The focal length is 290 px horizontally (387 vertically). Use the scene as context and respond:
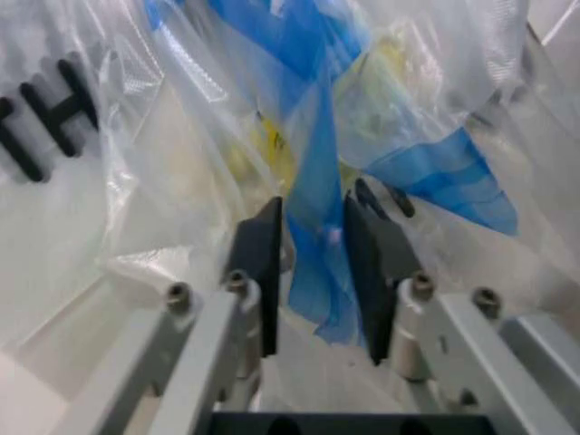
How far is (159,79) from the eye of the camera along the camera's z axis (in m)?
0.17

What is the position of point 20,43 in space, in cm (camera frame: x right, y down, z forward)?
(-13.0, -6.3, 14.1)

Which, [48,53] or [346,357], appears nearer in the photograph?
[48,53]

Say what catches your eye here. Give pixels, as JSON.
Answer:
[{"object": "blue strip", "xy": [317, 182]}]

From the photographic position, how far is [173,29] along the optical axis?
0.16 metres

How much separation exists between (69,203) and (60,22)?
2.74 inches

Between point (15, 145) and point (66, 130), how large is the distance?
21 mm

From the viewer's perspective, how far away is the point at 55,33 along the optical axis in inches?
5.83

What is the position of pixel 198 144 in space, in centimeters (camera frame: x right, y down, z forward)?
(-5.3, -3.3, 17.2)

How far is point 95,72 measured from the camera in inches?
6.22

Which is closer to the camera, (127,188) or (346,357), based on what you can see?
(127,188)

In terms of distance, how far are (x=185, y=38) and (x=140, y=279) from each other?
0.11 metres

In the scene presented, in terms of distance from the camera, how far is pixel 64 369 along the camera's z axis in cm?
16.6

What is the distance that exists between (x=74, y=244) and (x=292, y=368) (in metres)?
0.16

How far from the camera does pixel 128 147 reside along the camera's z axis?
166 mm

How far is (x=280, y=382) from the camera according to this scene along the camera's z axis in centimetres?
22.6

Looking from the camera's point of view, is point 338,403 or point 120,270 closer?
point 120,270

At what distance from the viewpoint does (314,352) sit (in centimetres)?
23.2
